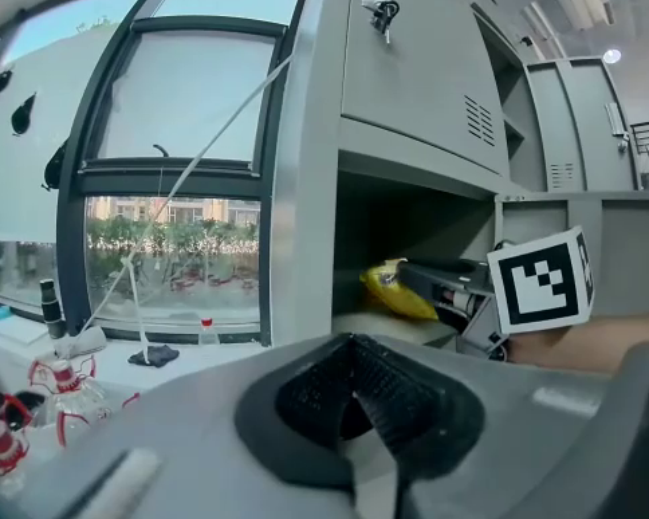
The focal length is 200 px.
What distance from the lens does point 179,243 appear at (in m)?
0.778

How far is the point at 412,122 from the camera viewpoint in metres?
0.156

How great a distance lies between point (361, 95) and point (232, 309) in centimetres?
94.4

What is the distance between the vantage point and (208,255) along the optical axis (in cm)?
82.6

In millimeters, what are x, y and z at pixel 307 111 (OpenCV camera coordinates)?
(-15, -109, 128)

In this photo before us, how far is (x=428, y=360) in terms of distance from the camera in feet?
0.240

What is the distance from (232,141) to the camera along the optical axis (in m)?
0.710

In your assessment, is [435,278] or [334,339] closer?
[334,339]

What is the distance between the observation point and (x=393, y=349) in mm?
87

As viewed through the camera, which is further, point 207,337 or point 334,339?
point 207,337

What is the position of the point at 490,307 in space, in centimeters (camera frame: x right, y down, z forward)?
(12.8, 4.2, 12.9)

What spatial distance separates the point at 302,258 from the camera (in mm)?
144

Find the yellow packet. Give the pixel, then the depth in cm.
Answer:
(390, 290), 25.1 cm

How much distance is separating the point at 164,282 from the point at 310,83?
99.5cm

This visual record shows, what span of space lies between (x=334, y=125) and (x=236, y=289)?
0.873m

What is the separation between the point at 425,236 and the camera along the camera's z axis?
379 mm

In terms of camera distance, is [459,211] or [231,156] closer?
[459,211]

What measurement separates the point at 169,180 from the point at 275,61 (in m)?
0.720
